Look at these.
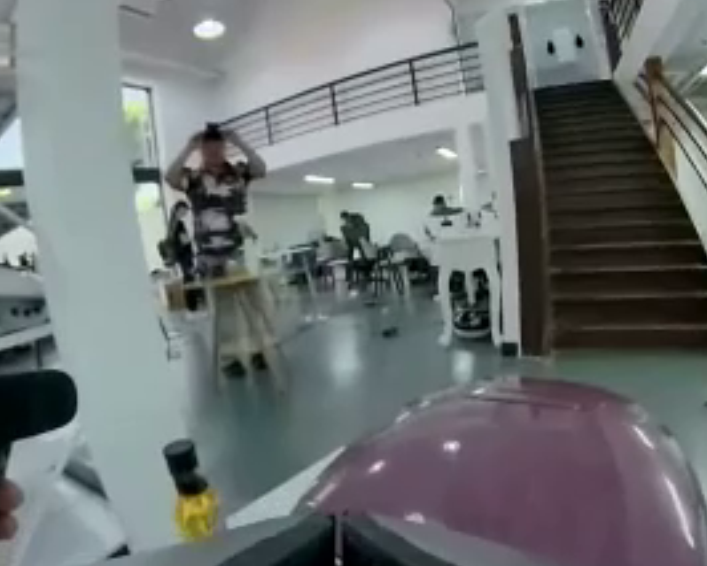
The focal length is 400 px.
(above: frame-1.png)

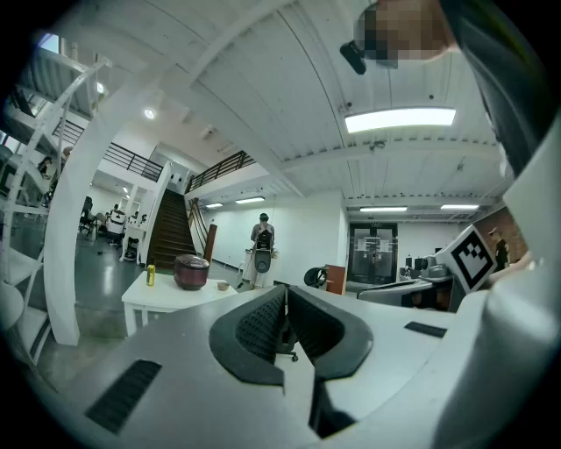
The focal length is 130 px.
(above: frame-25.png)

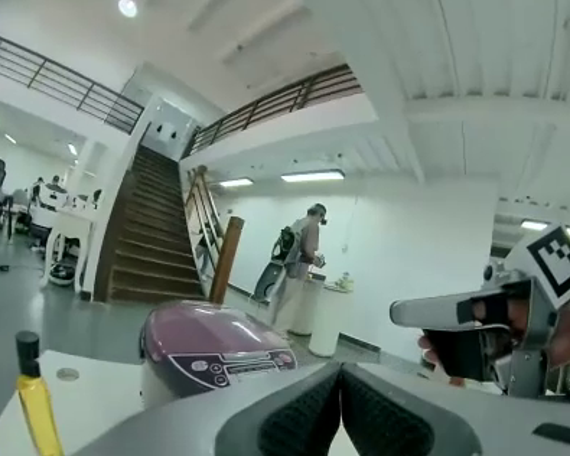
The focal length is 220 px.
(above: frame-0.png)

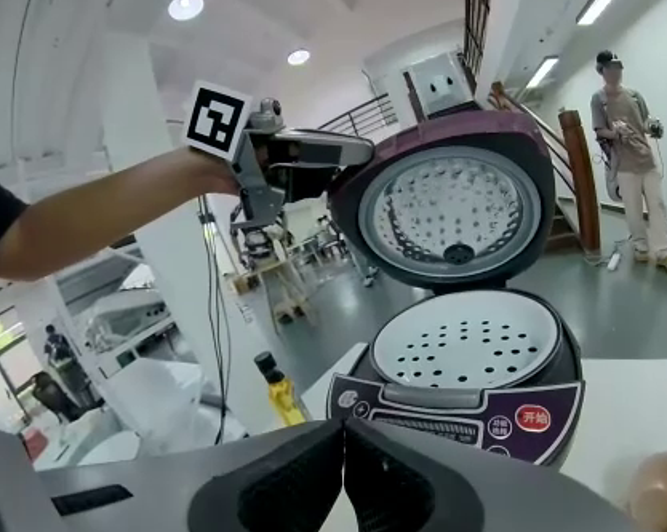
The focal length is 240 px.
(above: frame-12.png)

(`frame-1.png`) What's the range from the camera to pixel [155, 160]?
Its depth is about 7.38m.
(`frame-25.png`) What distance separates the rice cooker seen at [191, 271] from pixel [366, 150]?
Just about 2.51m.
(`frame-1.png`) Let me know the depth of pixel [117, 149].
Looks like 1.04m.
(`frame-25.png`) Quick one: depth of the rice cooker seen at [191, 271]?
That's 0.77m.
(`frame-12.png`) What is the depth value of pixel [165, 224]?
0.98m, roughly.
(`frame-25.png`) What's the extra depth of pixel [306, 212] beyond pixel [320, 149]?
by 1.39m
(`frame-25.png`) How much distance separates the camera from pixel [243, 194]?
The camera is 4.41m from pixel [243, 194].
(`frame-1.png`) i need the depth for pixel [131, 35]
Roughly 5.71m.
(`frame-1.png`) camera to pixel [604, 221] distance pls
About 2.96m.
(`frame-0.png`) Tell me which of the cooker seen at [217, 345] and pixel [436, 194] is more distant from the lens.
The farther one is pixel [436, 194].
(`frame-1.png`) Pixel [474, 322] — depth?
Somewhere near 2.89m.
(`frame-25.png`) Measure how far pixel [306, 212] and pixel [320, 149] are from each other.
Around 1.69m.
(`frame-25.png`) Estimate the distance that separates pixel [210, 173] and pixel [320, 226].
I get 4.66m.
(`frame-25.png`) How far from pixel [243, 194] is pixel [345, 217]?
They're about 3.47m apart.
